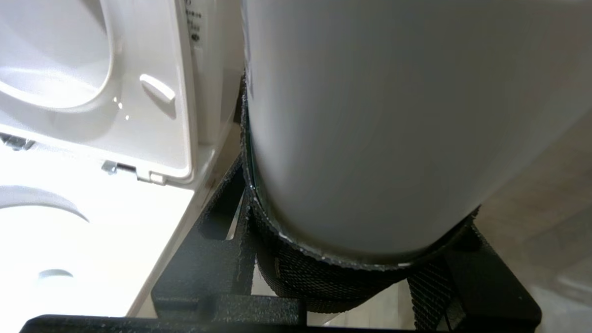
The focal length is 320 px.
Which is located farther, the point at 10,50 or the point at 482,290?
the point at 10,50

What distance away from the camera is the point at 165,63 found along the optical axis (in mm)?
378

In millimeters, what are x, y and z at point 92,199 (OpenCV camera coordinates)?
(-317, 52, 493)

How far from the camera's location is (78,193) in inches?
19.35

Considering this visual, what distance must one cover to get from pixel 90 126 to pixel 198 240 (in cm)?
47.3

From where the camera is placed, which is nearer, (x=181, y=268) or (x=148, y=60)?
(x=181, y=268)

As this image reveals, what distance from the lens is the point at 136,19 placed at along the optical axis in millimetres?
344

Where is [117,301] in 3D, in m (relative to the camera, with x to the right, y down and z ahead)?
(-0.253, 0.191, 0.447)

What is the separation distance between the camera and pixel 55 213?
517 mm

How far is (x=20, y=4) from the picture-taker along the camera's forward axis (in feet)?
1.210

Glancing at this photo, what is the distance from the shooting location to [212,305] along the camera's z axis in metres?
0.064

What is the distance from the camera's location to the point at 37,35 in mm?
390

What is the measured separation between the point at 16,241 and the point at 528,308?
27.85 inches

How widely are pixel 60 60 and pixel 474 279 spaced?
50.9 cm

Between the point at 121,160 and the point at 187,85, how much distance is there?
188 millimetres

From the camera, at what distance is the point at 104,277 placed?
0.456m

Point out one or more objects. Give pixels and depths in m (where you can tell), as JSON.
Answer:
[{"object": "raised seat", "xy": [81, 86], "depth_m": 0.424}, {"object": "white bottle", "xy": [376, 110]}]

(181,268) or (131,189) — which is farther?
(131,189)
